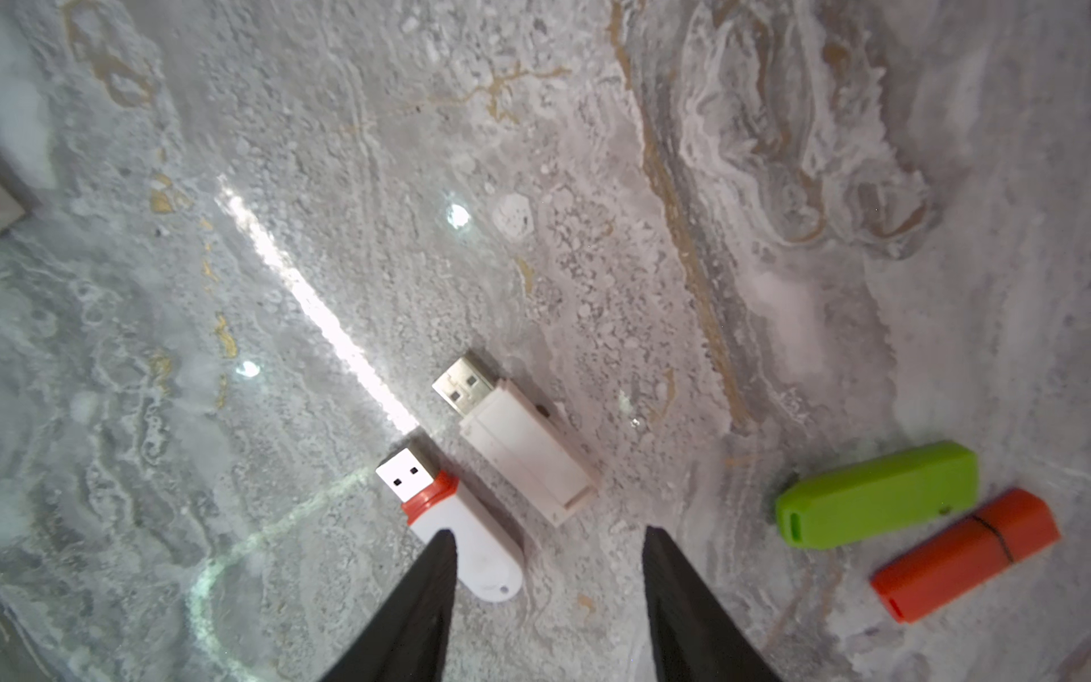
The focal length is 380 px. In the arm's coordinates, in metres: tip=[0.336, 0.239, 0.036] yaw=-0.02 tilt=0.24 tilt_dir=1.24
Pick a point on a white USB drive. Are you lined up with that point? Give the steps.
White USB drive: pixel (441, 505)
Spot straight below the gripper: (544, 510)
Error right in the image: about -0.029 m
Error up in the image: about 0.002 m
Image right, in the arm's axes = (cos(yaw), sin(yaw)) = (cos(-0.02), sin(-0.02)) = (1.000, -0.020)
Image up, in the arm's axes = (-sin(yaw), cos(yaw)) = (0.020, 1.000)
Move = error right * image right + error up * image up = -0.029 * (1.000, -0.020) + 0.002 * (0.020, 1.000) = (-0.029, 0.003) m
Goal = tip + move = (0.336, 0.239) + (-0.029, 0.003) = (0.307, 0.242) m
Distance to move = sqrt((-0.029)^2 + 0.003^2) = 0.029 m
Lined up (within 0.02 m)? 0.029 >= 0.02, so no
